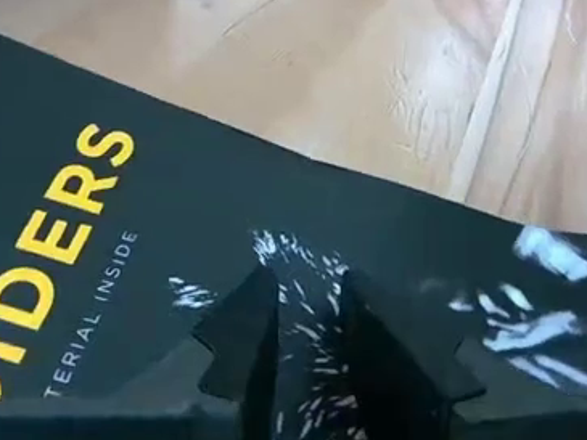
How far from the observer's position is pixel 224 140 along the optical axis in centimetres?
13.5

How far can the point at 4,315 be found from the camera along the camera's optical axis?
0.103m

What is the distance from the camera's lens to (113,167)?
12.5 centimetres

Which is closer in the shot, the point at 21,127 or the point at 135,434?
the point at 135,434

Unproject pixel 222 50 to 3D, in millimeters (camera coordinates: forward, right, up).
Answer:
(146, -20, 48)

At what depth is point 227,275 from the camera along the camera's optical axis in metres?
0.115

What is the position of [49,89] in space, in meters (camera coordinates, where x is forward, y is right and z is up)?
(0.132, -0.064, 0.035)

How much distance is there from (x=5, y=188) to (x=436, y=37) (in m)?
0.134

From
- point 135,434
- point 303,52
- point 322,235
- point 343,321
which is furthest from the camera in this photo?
point 303,52

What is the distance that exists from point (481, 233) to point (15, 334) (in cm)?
10.8

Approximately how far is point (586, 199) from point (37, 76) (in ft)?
0.490

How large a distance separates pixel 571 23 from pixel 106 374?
19.1 centimetres

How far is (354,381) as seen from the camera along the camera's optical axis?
9.6 centimetres

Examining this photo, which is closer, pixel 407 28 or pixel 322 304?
pixel 322 304

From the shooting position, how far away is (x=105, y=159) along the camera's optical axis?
0.126 metres

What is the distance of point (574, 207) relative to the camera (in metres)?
0.139

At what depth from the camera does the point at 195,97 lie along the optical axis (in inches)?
5.51

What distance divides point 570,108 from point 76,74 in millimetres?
145

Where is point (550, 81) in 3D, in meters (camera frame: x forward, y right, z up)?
(0.167, 0.081, 0.044)

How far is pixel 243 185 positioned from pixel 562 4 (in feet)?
0.488

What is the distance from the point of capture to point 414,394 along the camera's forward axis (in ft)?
0.223

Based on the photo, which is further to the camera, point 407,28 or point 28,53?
point 407,28

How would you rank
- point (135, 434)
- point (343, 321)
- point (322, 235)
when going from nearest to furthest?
1. point (135, 434)
2. point (343, 321)
3. point (322, 235)
